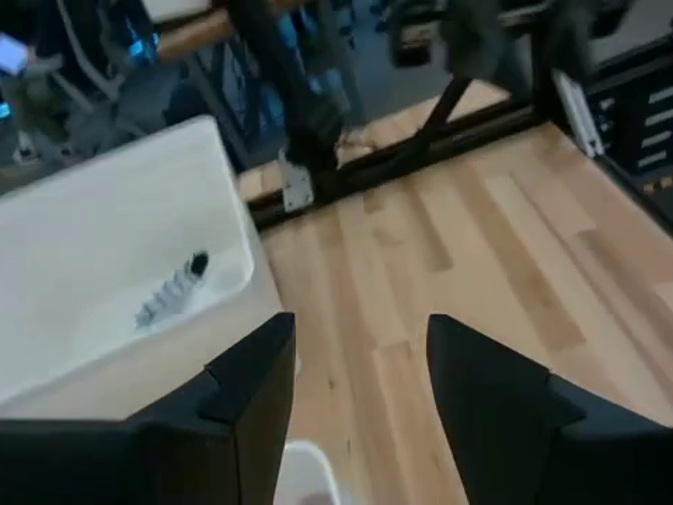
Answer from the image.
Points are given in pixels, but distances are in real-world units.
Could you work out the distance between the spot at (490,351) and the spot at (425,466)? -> 42.1 centimetres
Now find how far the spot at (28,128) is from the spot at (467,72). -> 336.1 centimetres
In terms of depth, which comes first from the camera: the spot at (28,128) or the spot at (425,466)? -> the spot at (425,466)
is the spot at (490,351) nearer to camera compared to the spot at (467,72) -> yes
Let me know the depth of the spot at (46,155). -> 292.9 centimetres
